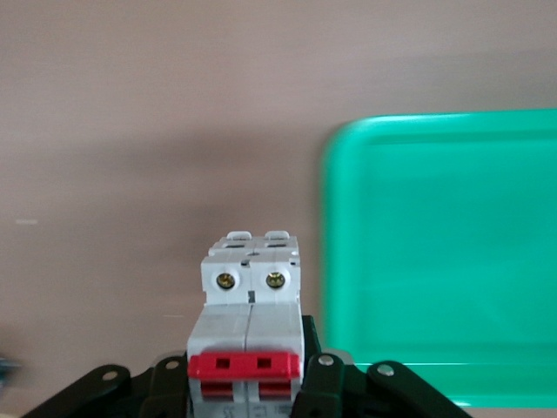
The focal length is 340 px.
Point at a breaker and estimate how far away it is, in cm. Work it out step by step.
Pixel: (246, 339)
Edge pixels: (196, 324), (301, 324)
Size in the image = 301 - 196 = 105 px
Physical size: about 3.5 cm
Depth = focal length * physical size / size in the image = 340 * 3.5 / 105 = 11.3 cm
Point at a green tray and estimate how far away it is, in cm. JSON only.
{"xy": [439, 202], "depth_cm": 28.1}
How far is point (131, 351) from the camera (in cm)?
33.7
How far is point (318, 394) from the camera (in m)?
0.09
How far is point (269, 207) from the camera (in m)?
0.29
